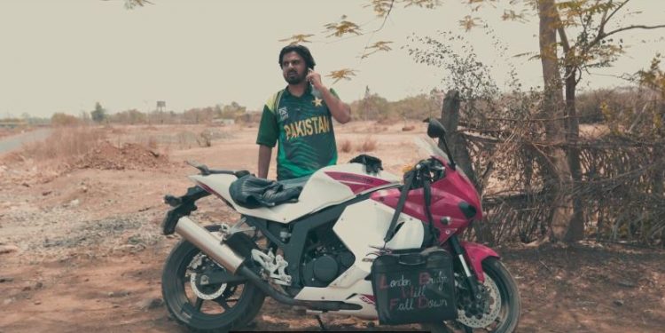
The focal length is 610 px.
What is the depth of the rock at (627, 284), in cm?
532.8
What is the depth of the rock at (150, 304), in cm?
485.2
